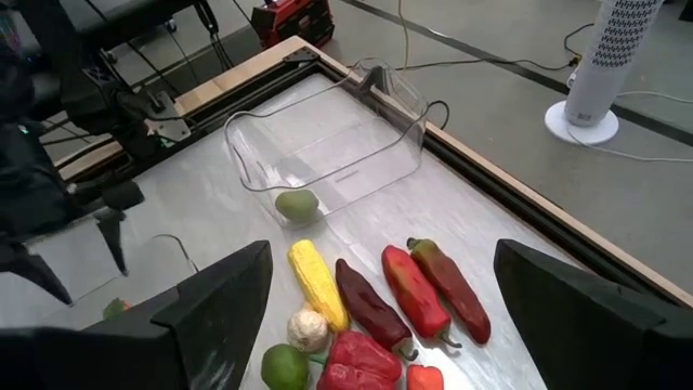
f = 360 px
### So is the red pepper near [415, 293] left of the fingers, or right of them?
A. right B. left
A.

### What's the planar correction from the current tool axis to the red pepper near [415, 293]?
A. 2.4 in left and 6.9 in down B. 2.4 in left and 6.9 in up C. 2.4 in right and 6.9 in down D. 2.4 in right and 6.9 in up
C.

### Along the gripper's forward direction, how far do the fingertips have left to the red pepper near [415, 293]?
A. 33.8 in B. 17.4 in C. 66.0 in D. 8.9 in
D.

